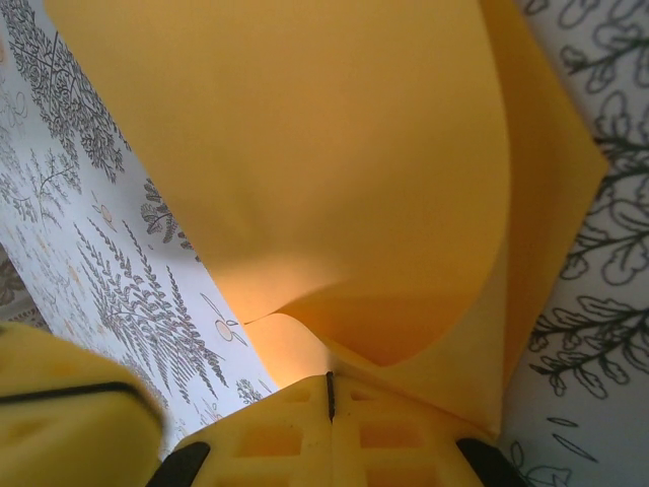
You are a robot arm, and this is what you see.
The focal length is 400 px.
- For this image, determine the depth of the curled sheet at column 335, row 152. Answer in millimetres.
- about 64 mm
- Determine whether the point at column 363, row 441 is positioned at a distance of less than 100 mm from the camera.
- yep
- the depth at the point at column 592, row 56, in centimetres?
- about 3.7 cm
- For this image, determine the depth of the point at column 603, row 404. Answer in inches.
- about 2.0 in
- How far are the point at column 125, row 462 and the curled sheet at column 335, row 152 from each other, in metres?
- about 0.058 m
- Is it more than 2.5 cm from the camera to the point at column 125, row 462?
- yep
